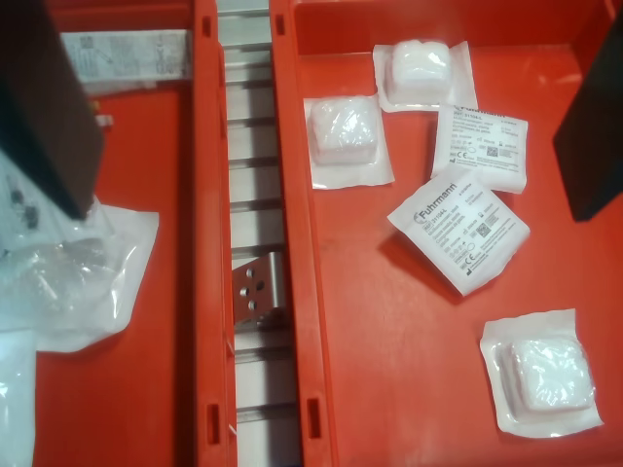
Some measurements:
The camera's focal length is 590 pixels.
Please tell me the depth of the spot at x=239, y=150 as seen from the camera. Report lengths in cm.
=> 49.5 centimeters
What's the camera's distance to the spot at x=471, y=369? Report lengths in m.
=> 0.422 meters
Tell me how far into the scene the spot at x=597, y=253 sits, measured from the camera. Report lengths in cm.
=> 46.2 centimeters
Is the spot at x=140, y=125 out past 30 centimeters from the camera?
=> yep
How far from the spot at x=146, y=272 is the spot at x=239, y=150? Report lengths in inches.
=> 5.0 inches
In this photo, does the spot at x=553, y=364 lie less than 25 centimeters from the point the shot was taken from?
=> nope
